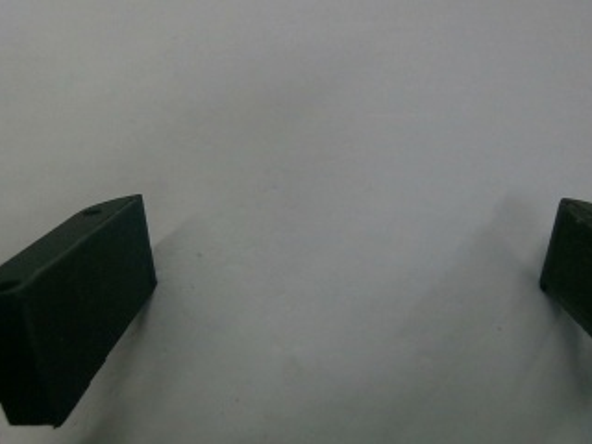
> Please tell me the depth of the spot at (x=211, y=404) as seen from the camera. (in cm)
I'd estimate 8.4 cm.
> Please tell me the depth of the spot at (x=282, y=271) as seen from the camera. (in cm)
I'd estimate 9.5 cm.
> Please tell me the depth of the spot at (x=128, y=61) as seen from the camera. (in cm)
I'd estimate 12.4 cm.
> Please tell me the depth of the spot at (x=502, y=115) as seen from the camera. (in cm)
I'd estimate 11.3 cm.
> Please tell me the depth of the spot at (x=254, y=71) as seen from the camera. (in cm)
I'd estimate 12.2 cm.
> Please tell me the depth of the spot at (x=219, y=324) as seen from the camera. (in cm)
I'd estimate 9.1 cm.
